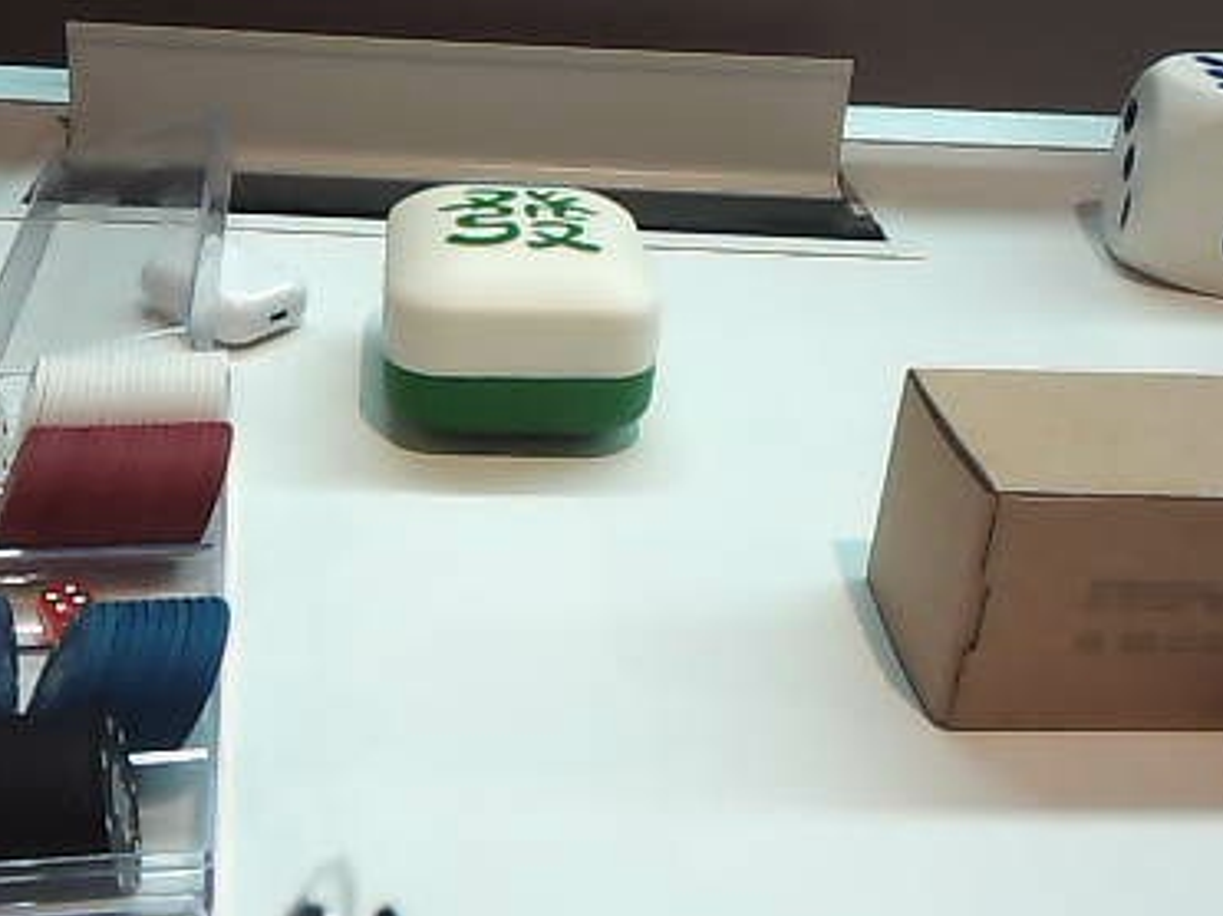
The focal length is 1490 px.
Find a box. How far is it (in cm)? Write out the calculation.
Location: (1112, 548)
Edges: (1190, 377), (1190, 726)
Size in the image = 726 - 377 = 349 px
Real size ≈ 8.8 cm
Distance = focal length × real size / size in the image = 1490 × 8.8 / 349 = 37.6 cm
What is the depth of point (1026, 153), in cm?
76.7
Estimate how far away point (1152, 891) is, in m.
0.323
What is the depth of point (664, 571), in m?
0.420
